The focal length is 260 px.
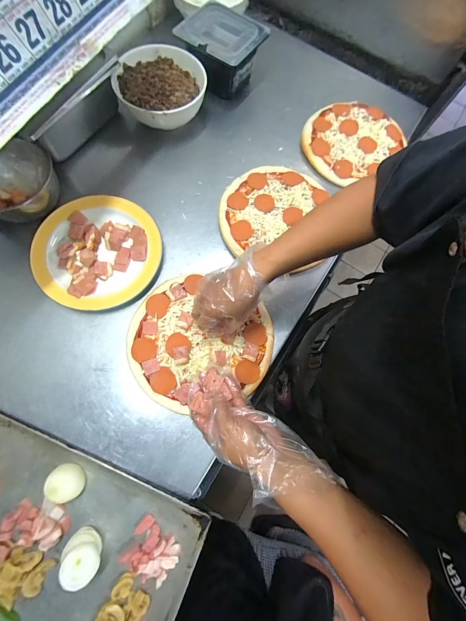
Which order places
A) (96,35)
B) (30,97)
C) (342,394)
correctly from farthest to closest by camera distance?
(96,35), (30,97), (342,394)

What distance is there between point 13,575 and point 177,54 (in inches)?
40.11

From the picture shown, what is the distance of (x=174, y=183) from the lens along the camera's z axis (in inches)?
23.06

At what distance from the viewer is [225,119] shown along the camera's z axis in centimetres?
64.9

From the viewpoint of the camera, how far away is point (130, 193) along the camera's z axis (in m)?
0.58

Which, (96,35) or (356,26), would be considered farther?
(356,26)

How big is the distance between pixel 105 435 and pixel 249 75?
0.89 m

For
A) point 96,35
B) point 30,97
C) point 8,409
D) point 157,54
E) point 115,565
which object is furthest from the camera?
point 157,54

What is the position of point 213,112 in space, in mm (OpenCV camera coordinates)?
(-50, -495, 651)

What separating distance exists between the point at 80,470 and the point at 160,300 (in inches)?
12.23

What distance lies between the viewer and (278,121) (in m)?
0.67

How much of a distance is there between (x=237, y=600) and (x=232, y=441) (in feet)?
2.10

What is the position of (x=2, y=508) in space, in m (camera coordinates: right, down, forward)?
(-0.366, 0.315, 0.414)

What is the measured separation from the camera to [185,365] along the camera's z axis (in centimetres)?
46.0

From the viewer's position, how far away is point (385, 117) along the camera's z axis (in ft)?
2.17

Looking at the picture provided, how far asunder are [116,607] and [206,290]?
487 millimetres

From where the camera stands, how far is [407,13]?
70.0 cm

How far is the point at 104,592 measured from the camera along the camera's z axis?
0.39 meters

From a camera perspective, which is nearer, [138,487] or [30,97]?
[30,97]

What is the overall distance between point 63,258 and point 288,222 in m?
0.46

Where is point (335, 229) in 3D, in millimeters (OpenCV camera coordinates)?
(140, -111, 355)

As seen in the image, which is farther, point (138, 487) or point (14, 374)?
point (14, 374)

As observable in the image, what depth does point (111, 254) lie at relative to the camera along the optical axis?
20.70 inches
